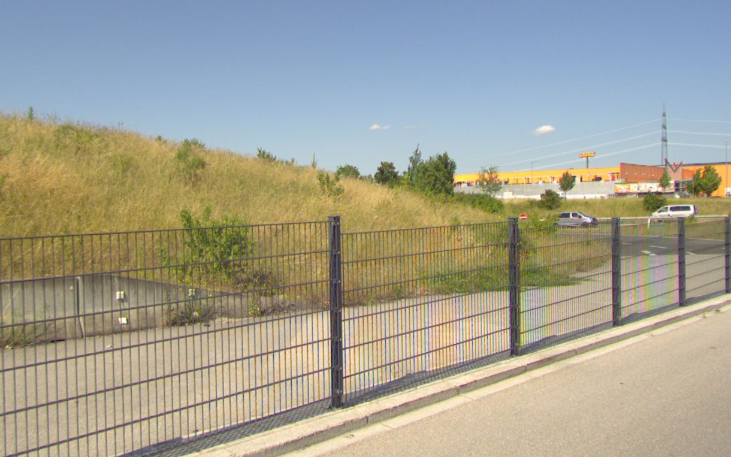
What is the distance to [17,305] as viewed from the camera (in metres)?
6.89

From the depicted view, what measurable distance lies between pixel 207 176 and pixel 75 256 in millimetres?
9050

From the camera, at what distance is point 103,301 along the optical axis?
7725mm

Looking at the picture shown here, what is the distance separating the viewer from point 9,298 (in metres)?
6.75

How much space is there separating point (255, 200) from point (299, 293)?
8621 millimetres

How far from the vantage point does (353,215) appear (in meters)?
20.4

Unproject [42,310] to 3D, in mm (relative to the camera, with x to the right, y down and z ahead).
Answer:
(-4095, 1018, 7094)

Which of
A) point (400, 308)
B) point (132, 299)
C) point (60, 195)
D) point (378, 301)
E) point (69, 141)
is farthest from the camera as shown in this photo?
point (69, 141)

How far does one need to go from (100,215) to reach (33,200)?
162 centimetres

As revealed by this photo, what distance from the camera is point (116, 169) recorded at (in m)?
17.0

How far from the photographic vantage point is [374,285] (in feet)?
37.1

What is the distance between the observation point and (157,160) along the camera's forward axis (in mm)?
20669

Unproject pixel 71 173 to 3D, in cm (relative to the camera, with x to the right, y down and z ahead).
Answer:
(-740, -130, 1405)

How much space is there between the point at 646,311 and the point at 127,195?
1231cm

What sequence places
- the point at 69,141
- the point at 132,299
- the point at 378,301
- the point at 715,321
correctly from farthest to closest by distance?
the point at 69,141, the point at 378,301, the point at 715,321, the point at 132,299

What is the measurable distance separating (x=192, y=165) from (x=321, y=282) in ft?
33.8

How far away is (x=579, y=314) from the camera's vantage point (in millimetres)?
9409

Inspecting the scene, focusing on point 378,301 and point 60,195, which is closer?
point 378,301

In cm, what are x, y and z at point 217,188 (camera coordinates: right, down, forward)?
(-516, -135, 2020)

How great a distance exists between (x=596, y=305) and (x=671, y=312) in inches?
57.7

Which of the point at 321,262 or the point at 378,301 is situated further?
the point at 321,262

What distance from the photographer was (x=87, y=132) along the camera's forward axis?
78.5 ft
